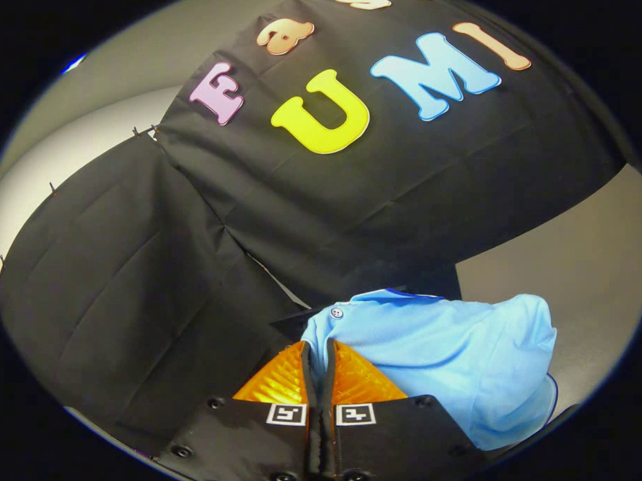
Tell me the distance from the viewpoint to the black booth wall @ (162, 271). Round it.

27 in

What's the depth to the surface at (195, 295)? Round it.

29 in

Distance of the surface at (463, 173) from the lens? Round it.

24 in

